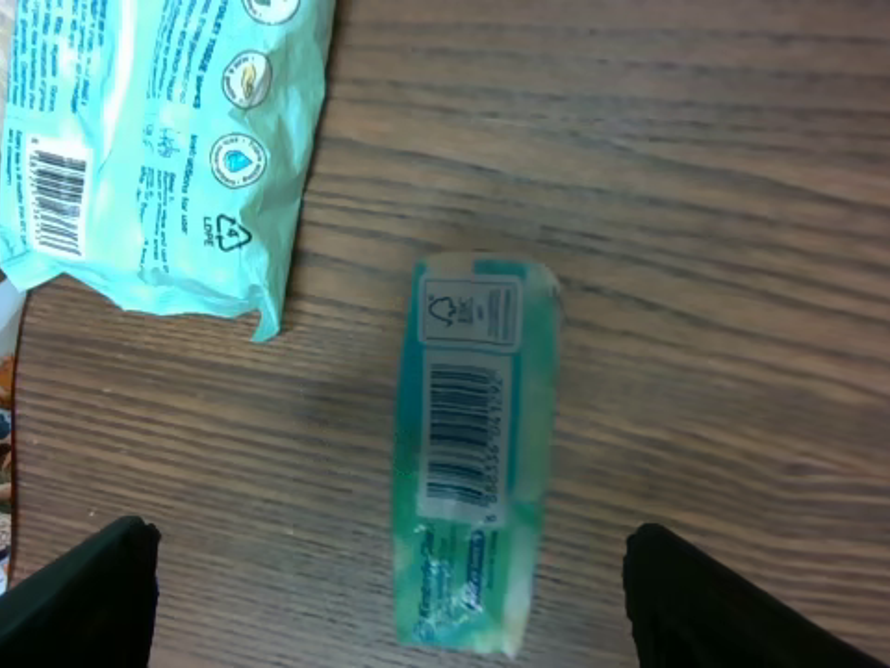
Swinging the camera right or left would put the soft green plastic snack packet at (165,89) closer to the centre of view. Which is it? Left.
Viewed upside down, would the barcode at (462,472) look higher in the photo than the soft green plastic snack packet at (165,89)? Yes.
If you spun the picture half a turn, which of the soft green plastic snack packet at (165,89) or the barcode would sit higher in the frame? The barcode.
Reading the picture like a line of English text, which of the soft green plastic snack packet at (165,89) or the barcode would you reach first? The soft green plastic snack packet.
